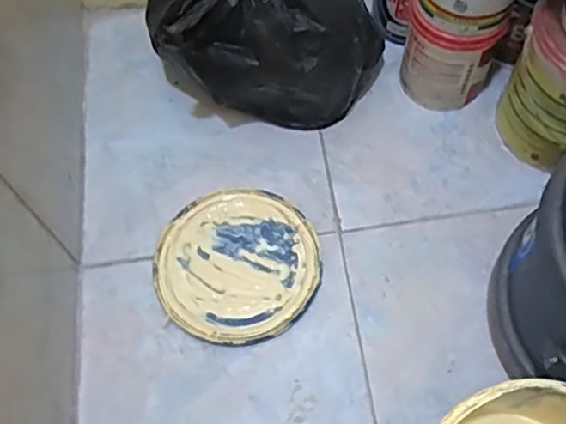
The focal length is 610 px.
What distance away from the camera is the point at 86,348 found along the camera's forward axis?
648 millimetres

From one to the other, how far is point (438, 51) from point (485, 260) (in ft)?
0.789

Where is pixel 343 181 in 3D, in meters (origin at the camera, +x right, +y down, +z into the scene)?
(0.072, -0.037, 0.731)

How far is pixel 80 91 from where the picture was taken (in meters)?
0.788

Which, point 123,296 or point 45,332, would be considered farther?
point 123,296

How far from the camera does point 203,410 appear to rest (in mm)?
611

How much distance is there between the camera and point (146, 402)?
0.618 meters

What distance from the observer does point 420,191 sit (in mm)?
717

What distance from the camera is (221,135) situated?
766mm

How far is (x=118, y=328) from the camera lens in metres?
0.651

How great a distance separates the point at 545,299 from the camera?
19.61 inches

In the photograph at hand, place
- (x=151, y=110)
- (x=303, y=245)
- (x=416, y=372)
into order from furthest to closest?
(x=151, y=110) → (x=303, y=245) → (x=416, y=372)

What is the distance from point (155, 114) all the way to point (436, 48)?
35.3cm

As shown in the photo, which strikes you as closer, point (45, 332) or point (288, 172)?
point (45, 332)

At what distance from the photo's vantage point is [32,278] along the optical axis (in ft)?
1.815

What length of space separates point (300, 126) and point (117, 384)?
0.361m

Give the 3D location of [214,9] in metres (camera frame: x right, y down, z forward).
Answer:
(-0.070, -0.207, 0.624)

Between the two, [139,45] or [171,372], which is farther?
[139,45]

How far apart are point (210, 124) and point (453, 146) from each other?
11.91 inches

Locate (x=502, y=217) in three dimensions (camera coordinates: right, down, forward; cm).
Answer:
(25.1, 0.6, 69.1)

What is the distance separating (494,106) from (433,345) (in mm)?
325

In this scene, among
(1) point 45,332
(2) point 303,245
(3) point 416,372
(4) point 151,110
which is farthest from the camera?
(4) point 151,110

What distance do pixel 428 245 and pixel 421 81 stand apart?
0.678 ft
